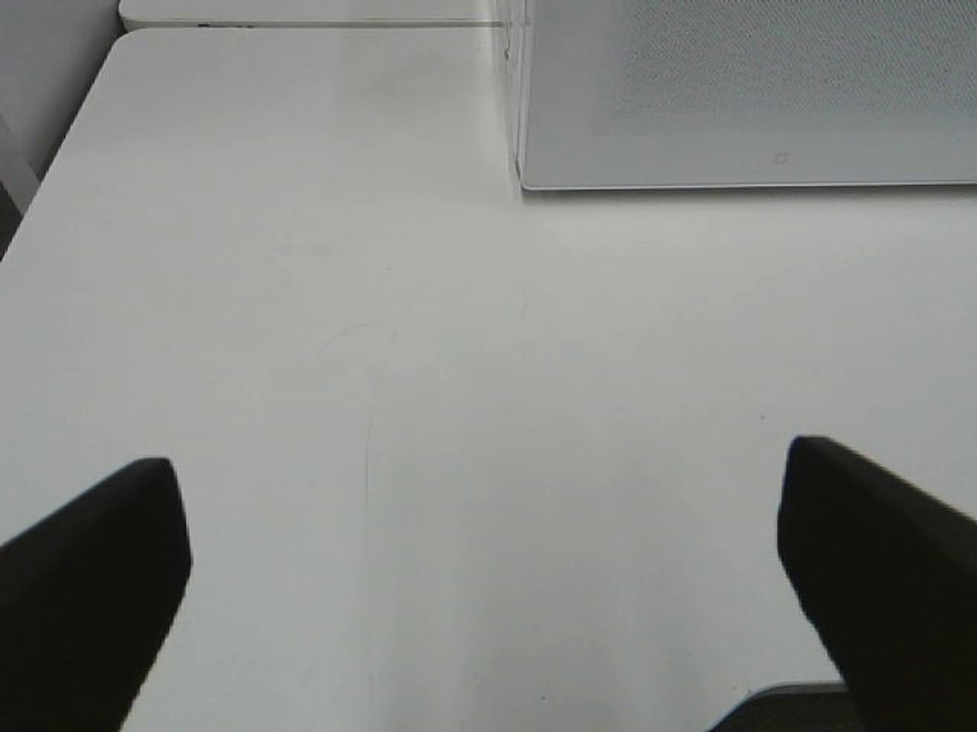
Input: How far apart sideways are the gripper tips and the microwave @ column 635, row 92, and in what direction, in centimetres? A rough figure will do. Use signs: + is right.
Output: 10
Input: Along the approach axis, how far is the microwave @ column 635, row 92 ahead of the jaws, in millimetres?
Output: 398
